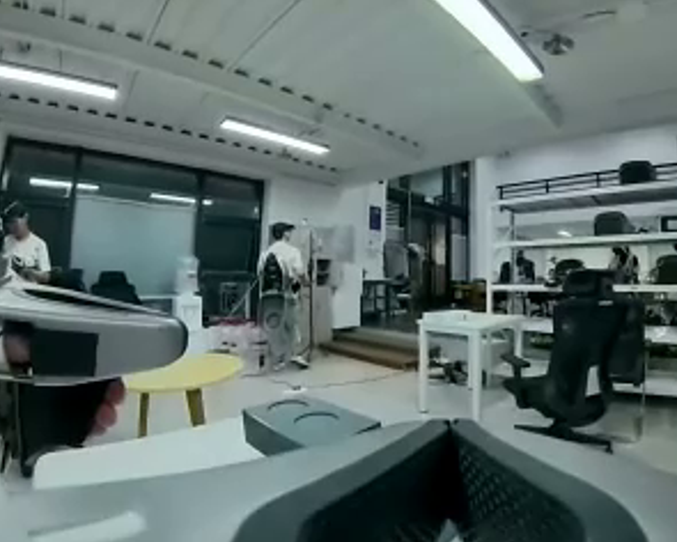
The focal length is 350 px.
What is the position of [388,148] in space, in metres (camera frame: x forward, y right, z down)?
(4.114, 0.566, -1.509)

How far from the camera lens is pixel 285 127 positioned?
4159 millimetres

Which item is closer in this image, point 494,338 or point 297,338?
point 494,338

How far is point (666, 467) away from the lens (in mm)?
1192

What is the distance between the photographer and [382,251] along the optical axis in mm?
5741

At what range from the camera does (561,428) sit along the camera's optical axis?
1.678 metres

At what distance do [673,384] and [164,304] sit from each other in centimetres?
576.1

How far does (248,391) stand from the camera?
3348 mm

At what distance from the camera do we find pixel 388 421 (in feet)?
8.371

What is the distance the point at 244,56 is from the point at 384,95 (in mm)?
1334

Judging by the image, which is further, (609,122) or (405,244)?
(405,244)

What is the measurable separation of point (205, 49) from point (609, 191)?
3540mm

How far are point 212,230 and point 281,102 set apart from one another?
2454mm

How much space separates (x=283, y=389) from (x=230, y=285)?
90.98 inches

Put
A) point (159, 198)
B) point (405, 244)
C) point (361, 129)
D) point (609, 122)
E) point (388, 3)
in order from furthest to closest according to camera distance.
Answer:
point (405, 244), point (159, 198), point (361, 129), point (609, 122), point (388, 3)

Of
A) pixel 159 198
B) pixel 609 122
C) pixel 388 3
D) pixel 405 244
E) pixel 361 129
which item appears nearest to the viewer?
pixel 388 3

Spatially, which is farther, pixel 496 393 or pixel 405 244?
pixel 405 244

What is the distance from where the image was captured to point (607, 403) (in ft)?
4.586

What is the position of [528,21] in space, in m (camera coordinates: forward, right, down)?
(1.791, 1.176, -1.736)

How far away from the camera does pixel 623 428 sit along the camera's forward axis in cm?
173.3

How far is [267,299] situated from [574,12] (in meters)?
3.938

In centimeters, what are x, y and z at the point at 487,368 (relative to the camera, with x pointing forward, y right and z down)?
(308.1, 139.8, 97.6)

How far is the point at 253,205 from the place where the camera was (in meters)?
5.466
